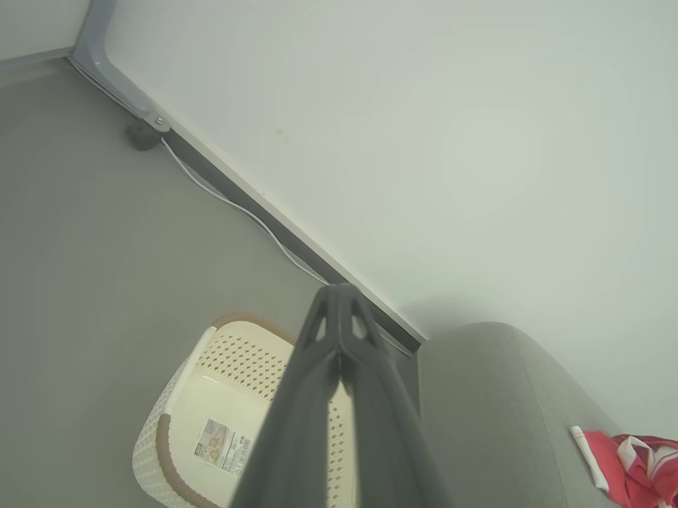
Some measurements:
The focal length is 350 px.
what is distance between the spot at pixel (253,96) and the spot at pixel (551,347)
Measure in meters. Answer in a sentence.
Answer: The spot at pixel (253,96) and the spot at pixel (551,347) sit about 1.000 m from each other.
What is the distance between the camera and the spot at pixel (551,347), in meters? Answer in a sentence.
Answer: The camera is separated from the spot at pixel (551,347) by 0.943 m.
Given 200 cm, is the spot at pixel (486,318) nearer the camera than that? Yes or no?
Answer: yes
